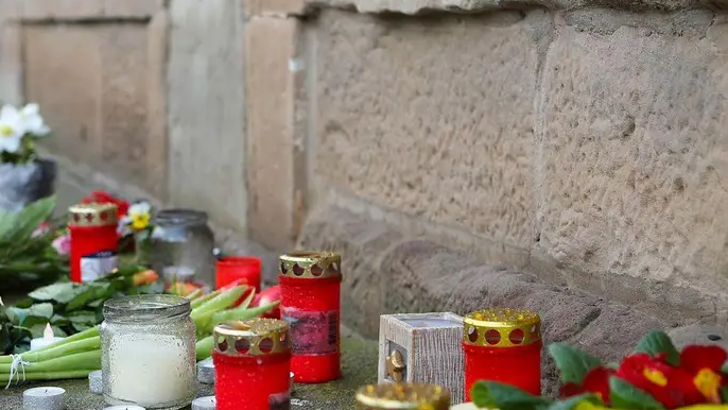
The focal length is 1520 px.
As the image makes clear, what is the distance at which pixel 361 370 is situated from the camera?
9.24 feet

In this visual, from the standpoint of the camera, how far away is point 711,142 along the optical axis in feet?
7.05

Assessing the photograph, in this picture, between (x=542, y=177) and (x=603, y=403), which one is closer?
(x=603, y=403)

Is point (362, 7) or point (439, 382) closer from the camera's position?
point (439, 382)

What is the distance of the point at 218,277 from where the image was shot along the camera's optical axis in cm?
319

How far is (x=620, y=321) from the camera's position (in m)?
2.32

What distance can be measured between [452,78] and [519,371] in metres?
0.84

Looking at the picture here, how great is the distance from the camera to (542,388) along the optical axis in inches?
96.0

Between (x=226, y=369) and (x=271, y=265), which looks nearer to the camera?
(x=226, y=369)

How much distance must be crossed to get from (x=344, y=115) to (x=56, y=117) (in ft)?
9.83

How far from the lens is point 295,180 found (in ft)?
11.9

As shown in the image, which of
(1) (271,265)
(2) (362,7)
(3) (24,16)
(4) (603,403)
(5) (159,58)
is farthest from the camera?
(3) (24,16)

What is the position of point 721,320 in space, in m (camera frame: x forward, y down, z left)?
(2.15, 0.16, -0.48)

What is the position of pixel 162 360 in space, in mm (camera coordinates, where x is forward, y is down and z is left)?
(2471, 256, 329)

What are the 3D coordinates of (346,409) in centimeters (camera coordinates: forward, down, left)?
(253, 34, 3)

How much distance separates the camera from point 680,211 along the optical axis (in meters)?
2.23

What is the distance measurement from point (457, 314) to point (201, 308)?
0.55m

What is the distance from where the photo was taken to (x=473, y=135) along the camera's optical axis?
2.82 meters

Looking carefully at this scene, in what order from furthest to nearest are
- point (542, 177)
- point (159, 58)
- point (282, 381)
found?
point (159, 58)
point (542, 177)
point (282, 381)

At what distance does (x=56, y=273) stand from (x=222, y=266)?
0.52 m

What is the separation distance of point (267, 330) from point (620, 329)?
527mm

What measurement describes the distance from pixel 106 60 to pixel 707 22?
3501 millimetres

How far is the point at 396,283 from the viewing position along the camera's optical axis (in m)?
2.95
